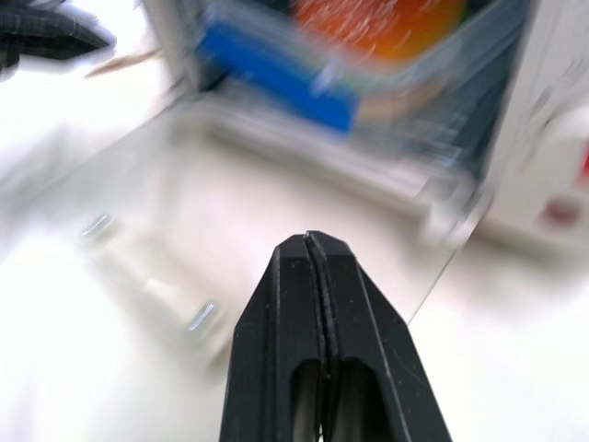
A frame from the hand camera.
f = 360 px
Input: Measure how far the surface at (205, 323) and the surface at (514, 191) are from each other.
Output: It's about 16 cm.
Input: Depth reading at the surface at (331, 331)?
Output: Estimated at 6 cm.
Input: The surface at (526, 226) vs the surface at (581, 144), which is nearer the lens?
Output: It's the surface at (581, 144).
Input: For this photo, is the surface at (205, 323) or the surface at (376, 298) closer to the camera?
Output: It looks like the surface at (376, 298) is nearer.
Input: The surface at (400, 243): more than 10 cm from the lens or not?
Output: yep
